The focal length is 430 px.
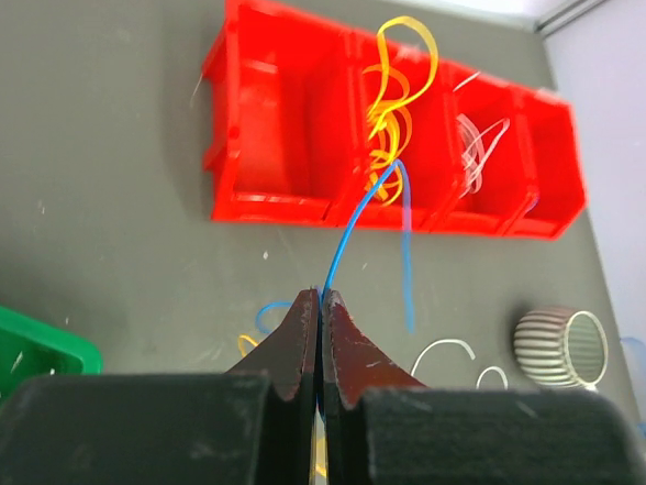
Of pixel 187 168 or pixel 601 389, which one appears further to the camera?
pixel 601 389

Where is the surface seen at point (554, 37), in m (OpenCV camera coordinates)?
(0.411, -0.363, 0.763)

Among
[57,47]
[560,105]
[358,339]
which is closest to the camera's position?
[358,339]

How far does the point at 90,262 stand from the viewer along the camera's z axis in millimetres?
326

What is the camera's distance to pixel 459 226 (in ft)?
1.595

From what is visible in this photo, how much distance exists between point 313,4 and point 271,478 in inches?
21.00

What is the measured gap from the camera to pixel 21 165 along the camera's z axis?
314 mm

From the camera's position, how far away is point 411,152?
484 millimetres

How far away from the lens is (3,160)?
309 millimetres

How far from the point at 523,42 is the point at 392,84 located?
0.403m

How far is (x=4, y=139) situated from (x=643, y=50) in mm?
836

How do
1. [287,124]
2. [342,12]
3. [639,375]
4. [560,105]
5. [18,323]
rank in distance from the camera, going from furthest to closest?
[639,375], [560,105], [342,12], [287,124], [18,323]

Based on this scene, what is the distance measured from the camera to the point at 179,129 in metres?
0.381

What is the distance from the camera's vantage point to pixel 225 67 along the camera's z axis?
13.27 inches

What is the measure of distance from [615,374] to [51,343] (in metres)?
0.767

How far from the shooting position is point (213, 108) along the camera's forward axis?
40.0 cm

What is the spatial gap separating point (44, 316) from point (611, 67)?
2.781ft

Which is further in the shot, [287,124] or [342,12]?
[342,12]

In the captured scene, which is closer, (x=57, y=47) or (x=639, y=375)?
(x=57, y=47)

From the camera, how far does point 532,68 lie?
70.6cm

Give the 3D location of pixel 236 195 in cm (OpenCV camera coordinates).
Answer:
(-7.0, -3.8, 34.7)

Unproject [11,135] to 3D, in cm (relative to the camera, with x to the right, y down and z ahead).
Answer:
(-23.2, -8.0, 31.4)

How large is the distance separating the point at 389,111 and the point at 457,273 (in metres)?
0.215
